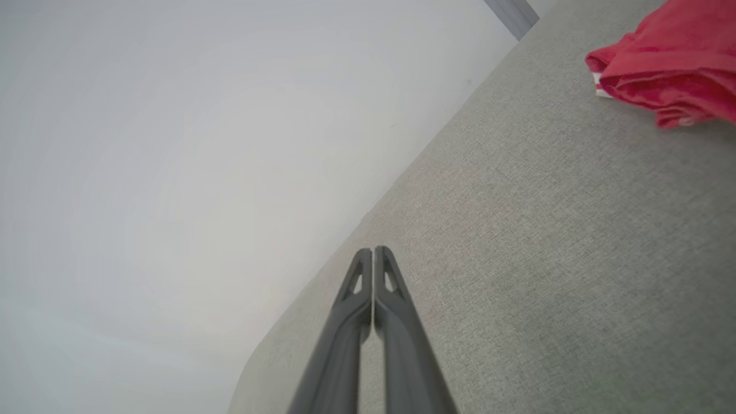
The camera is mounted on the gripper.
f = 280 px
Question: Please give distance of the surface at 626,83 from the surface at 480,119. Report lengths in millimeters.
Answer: Approximately 171 mm.

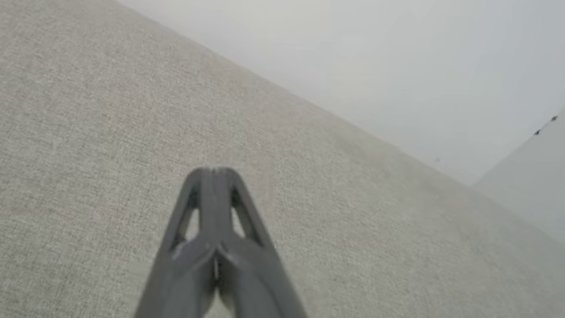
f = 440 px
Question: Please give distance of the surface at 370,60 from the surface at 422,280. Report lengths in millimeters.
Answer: Approximately 425 mm.

